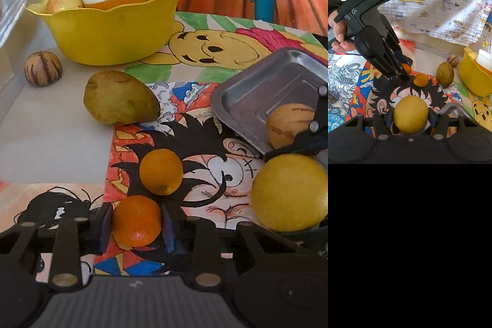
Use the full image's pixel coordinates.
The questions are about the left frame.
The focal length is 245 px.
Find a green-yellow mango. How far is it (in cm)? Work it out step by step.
Location: (119, 97)
Edge pixels: (83, 101), (153, 92)
Apparent size = √((153 - 83)² + (101 - 92)²) = 71 px
Real size ≈ 6.5 cm
Depth = focal length · real size / apparent size = 245 · 6.5 / 71 = 22.4 cm
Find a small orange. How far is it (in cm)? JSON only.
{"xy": [136, 219], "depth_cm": 14.0}
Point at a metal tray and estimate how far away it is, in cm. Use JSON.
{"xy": [250, 89], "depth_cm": 25.2}
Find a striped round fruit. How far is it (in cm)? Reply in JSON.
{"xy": [43, 68], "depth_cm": 28.5}
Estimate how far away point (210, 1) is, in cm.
58.0
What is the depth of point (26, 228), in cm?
9.1
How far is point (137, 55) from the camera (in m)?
0.296
